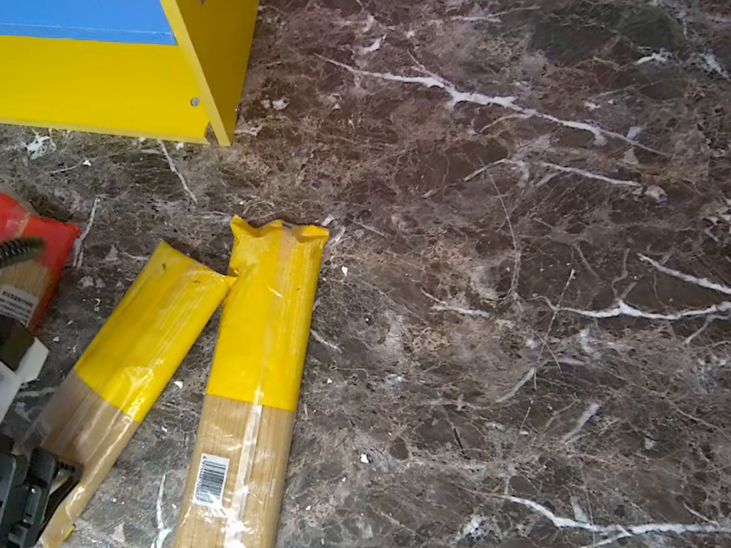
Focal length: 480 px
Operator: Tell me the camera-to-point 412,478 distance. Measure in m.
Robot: 0.413
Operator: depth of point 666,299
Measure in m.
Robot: 0.471
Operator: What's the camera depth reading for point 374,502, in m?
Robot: 0.405
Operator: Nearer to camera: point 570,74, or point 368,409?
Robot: point 368,409
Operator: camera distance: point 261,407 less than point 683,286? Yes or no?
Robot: yes
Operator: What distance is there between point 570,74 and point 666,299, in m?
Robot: 0.212
